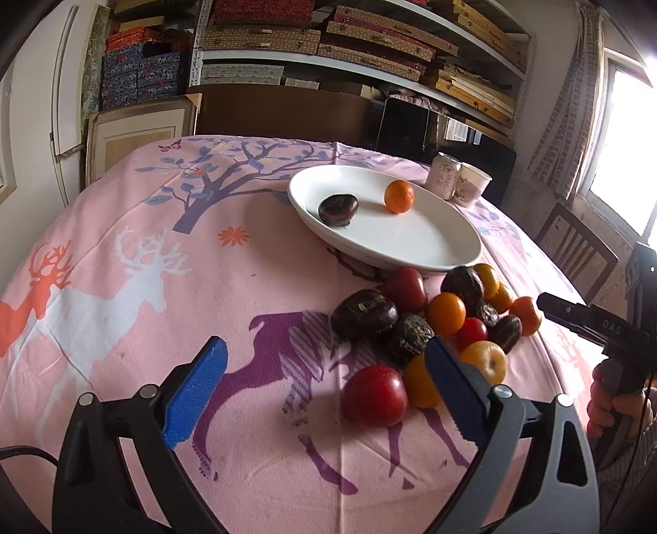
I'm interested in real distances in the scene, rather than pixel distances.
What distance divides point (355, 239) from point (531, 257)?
0.363 meters

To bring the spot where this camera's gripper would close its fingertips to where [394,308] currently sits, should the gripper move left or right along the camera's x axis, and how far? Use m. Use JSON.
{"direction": "right", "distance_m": 0.050}

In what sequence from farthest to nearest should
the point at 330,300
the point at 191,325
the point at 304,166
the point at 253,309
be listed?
1. the point at 304,166
2. the point at 330,300
3. the point at 253,309
4. the point at 191,325

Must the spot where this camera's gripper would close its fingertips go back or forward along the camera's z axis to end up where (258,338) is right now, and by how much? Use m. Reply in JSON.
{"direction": "forward", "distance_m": 0.037}

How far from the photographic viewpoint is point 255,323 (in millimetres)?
176

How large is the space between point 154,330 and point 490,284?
0.288m

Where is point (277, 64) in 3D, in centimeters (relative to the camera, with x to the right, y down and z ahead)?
(-23.4, -100.6, 91.4)

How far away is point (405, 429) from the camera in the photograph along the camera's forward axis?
133 millimetres

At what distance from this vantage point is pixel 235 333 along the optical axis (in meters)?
0.166

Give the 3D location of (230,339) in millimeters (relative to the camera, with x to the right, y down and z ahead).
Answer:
(-66, 48, 162)

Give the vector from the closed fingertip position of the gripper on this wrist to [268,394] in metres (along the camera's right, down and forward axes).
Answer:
(-0.034, 0.041, 0.008)

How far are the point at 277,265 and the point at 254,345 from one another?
0.085m

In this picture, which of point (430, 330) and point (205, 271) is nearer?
point (430, 330)

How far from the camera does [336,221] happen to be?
27.8 centimetres

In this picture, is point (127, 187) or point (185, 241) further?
point (127, 187)

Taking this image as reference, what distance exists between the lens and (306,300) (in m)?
0.203

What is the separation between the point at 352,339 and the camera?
7.20 inches

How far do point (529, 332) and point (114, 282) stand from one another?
16.09 inches

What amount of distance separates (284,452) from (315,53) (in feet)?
4.288

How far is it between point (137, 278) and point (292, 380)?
157mm

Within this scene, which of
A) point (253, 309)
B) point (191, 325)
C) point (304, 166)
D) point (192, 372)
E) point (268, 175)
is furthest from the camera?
point (304, 166)

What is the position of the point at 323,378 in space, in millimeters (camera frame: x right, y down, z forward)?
(-1, 71, 155)

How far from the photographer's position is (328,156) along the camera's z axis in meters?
0.506

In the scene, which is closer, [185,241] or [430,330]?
[430,330]

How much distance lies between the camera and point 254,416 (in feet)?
0.412

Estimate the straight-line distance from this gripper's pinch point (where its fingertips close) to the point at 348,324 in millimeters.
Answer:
44

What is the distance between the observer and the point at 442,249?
0.300m
